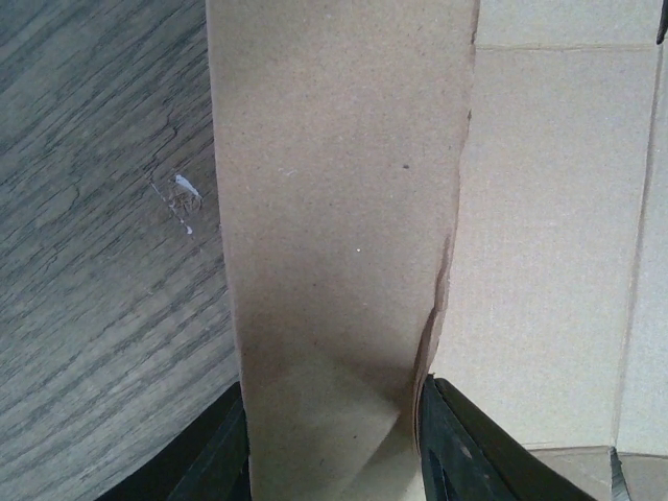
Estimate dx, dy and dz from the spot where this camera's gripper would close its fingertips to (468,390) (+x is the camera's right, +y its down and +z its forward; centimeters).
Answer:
(5.5, 2.3, 7.8)

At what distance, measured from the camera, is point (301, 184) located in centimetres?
7.5

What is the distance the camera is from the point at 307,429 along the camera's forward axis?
0.086 meters

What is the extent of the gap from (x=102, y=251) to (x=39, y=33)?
81 mm

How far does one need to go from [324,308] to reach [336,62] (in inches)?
1.78

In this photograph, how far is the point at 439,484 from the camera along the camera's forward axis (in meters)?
0.083

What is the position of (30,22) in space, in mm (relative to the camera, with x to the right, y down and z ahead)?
(-111, -84, 146)

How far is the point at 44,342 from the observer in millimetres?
167

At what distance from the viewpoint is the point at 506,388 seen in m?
0.174

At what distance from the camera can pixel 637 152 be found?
16.3cm

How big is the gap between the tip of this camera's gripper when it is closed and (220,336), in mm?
90

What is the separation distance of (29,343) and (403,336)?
16.5 cm

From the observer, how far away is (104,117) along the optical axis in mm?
153

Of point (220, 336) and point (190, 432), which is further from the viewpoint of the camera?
point (220, 336)

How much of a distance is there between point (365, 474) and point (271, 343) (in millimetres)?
38

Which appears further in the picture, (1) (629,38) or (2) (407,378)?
(1) (629,38)

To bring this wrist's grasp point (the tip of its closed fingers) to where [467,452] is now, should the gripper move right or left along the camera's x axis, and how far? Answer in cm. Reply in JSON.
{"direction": "right", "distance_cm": 2.0}

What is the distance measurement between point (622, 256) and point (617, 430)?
0.079 metres

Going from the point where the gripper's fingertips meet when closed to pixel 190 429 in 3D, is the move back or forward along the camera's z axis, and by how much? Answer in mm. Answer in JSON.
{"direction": "back", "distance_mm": 26}

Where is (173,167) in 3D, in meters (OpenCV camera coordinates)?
(-0.063, -0.033, 0.157)

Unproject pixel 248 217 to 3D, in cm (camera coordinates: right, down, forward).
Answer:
(-1.6, -0.7, 7.6)

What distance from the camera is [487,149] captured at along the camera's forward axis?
0.520 ft

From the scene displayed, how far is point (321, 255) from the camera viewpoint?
0.256 feet

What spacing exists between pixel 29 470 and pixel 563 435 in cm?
23.6
